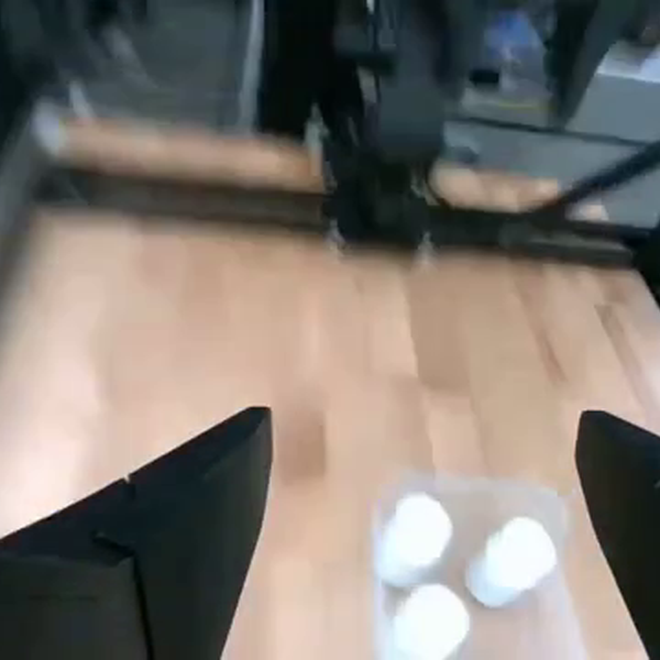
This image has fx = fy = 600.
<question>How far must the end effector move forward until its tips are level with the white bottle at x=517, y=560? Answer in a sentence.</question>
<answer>Only counting the approach direction, the white bottle at x=517, y=560 is forward of the fingertip plane by 228 mm.</answer>
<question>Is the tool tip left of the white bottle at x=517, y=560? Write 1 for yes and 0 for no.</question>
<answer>1</answer>
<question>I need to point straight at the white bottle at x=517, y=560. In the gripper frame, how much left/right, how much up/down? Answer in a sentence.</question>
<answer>To center the white bottle at x=517, y=560 on the tool axis, the gripper moves 97 mm right and 224 mm down.</answer>
